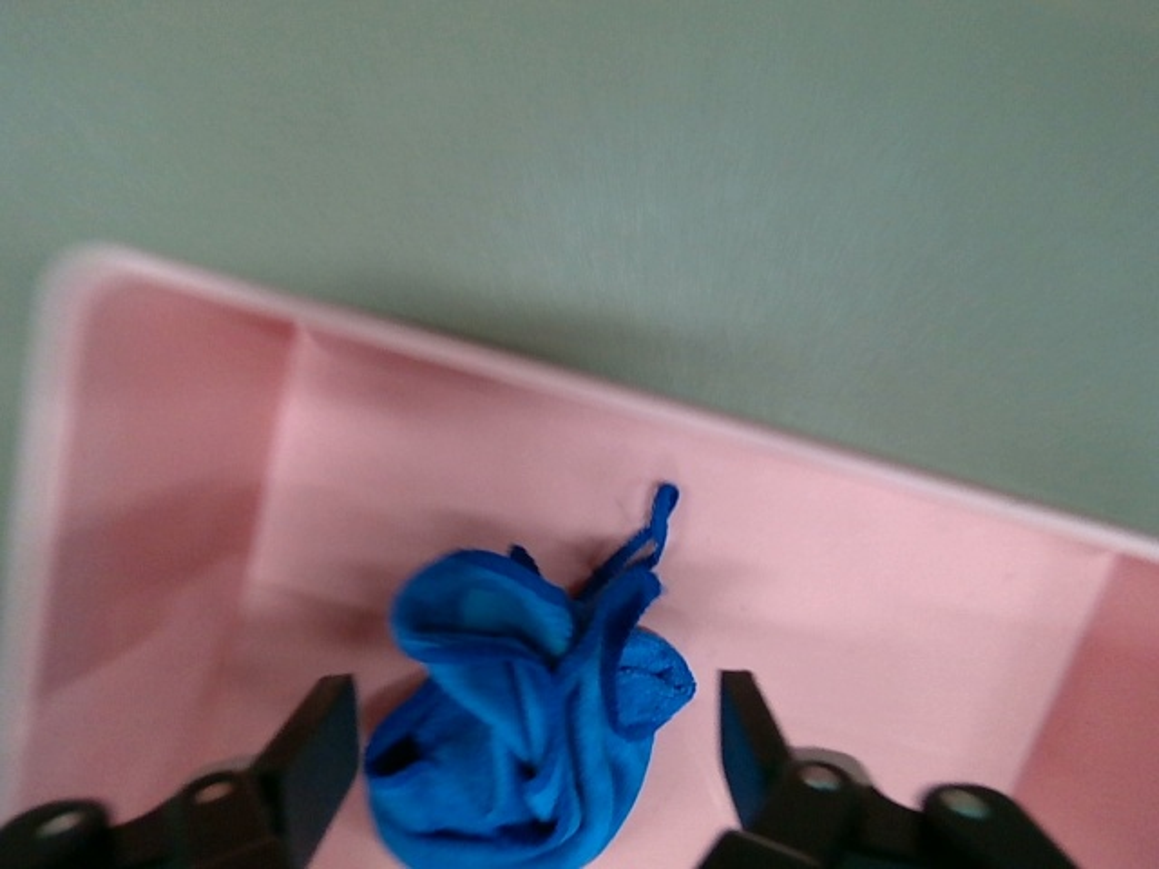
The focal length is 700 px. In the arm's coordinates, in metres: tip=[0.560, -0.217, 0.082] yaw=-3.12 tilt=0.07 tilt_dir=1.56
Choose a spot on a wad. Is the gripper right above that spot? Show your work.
Wad: at (529, 703)
Spot straight below the gripper: (544, 623)
Offset right in the picture ~ -0.004 m
Offset up in the picture ~ -0.023 m
Picture right, in the arm's axes = (cos(yaw), sin(yaw)) = (cos(-3.12), sin(-3.12)) = (-1.000, -0.022)
Picture up, in the arm's axes = (-sin(yaw), cos(yaw)) = (0.022, -1.000)
Move = offset right * picture right + offset up * picture up = -0.004 * (-1.000, -0.022) + (-0.023) * (0.022, -1.000) = (0.003, 0.023) m
Target = tip + move = (0.560, -0.217) + (0.003, 0.023) = (0.563, -0.194) m
Distance to move = sqrt(0.003**2 + 0.023**2) = 0.023 m
Lined up (within 0.02 m)? 0.023 >= 0.02, so no
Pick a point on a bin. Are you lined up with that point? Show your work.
Bin: at (871, 544)
Spot straight below the gripper: (544, 623)
Offset right in the picture ~ 0.113 m
Offset up in the picture ~ 0.005 m
Picture right, in the arm's axes = (cos(yaw), sin(yaw)) = (cos(-3.12), sin(-3.12)) = (-1.000, -0.022)
Picture up, in the arm's axes = (-sin(yaw), cos(yaw)) = (0.022, -1.000)
Move = offset right * picture right + offset up * picture up = 0.113 * (-1.000, -0.022) + 0.005 * (0.022, -1.000) = (-0.113, -0.007) m
Target = tip + move = (0.560, -0.217) + (-0.113, -0.007) = (0.447, -0.224) m
Distance to move = sqrt((-0.113)**2 + (-0.007)**2) = 0.113 m
Lined up (within 0.02 m)? 0.113 >= 0.02, so no
